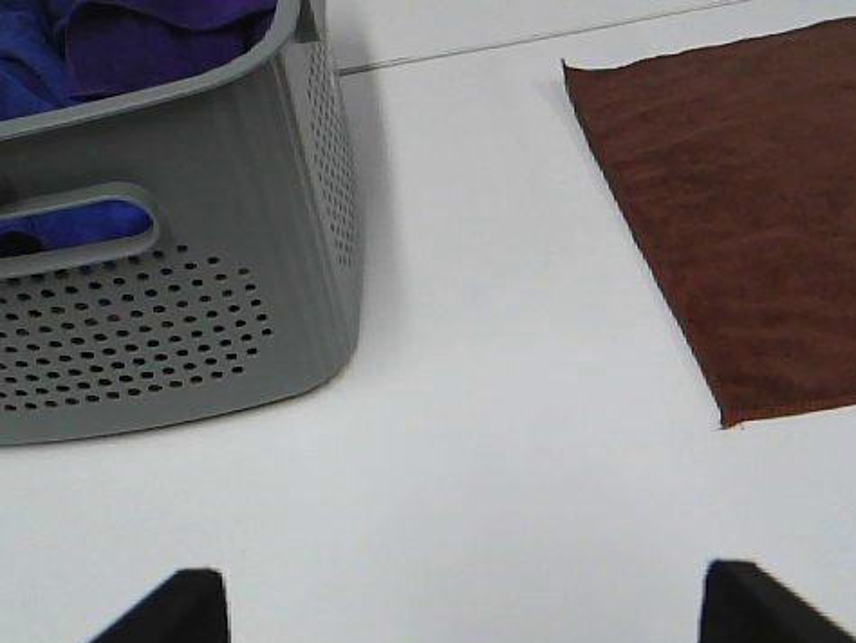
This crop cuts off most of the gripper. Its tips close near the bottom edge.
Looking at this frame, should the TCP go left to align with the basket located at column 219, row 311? yes
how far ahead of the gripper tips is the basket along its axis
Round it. 12 in
